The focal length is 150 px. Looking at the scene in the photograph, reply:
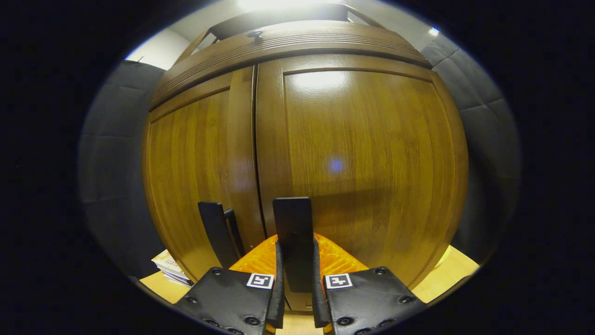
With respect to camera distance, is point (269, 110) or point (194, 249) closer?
point (269, 110)

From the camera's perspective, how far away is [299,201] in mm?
110

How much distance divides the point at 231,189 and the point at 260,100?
117mm

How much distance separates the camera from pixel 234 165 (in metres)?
0.15

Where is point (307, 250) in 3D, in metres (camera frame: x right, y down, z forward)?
(0.007, 0.074, 0.107)

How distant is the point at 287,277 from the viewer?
0.349ft

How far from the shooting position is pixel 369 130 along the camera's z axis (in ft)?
0.43

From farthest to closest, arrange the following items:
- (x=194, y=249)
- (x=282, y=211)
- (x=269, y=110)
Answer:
(x=194, y=249)
(x=269, y=110)
(x=282, y=211)

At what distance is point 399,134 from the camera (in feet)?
0.41

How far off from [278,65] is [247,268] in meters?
0.23

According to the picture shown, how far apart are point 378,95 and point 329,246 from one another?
17.3 cm

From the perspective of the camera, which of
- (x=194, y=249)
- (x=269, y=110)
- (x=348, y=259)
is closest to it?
(x=348, y=259)

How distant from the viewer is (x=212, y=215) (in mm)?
128

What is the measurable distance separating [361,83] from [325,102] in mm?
52

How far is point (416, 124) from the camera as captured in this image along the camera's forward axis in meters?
0.12

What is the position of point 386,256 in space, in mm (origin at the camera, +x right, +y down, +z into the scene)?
(113, 123, 136)

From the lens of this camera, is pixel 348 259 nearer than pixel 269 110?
Yes

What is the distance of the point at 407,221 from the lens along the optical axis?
130 millimetres

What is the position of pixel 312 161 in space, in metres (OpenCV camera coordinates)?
(0.013, -0.010, 0.141)

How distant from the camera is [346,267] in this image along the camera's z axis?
0.239 feet

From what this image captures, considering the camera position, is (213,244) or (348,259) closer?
(348,259)

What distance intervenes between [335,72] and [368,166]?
0.12 m

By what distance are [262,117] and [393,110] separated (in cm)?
13.9
